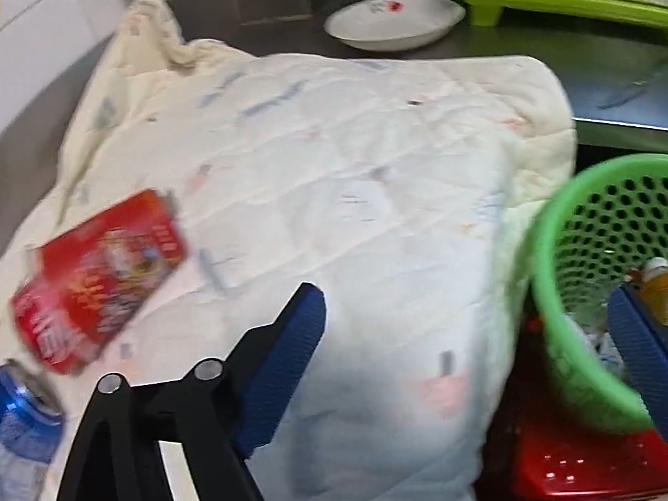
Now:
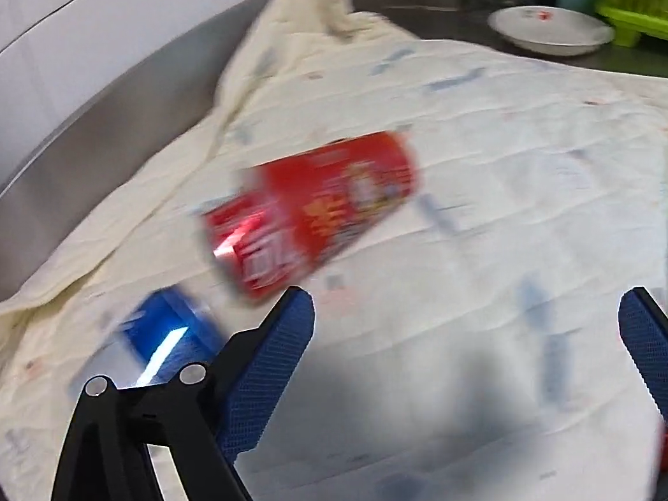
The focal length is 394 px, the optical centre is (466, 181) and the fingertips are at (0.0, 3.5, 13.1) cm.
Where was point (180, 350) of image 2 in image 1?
[15, 423]
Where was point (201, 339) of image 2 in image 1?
[29, 412]
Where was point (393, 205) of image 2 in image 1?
[164, 266]
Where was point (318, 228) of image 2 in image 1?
[86, 303]
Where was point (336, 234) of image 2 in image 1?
[105, 306]
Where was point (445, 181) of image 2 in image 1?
[222, 230]
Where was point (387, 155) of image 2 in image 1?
[145, 217]
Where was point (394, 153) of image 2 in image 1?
[156, 212]
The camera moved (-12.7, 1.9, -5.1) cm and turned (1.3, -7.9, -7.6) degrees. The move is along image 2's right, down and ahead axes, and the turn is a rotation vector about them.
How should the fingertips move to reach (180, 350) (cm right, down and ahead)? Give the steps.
Match in image 1: (15, 423)
Lens distortion: too large to triangulate
Depth by eye ≈ 15.1 cm
Right of the camera ≈ -14.9 cm
Down from the camera ≈ 8.8 cm
Offset = (right, down, depth) − fingertips = (-14.9, 8.8, 15.1) − (0.0, 3.5, 13.1) = (-14.9, 5.3, 2.0) cm
Between the fingers? no
